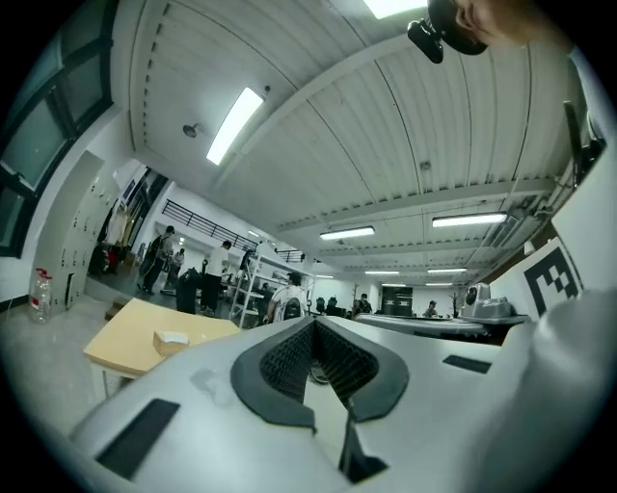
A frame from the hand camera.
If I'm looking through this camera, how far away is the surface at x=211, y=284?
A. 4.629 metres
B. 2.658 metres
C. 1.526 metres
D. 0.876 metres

B.

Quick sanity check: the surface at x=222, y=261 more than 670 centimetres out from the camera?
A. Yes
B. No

B.

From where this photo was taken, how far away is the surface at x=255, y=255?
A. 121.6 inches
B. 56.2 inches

A.

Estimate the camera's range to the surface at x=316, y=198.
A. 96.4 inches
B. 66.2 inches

A.

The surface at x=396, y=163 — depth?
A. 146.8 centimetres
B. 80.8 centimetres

A.

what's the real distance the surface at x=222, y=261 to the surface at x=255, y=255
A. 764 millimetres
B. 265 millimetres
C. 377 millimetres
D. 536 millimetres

A.

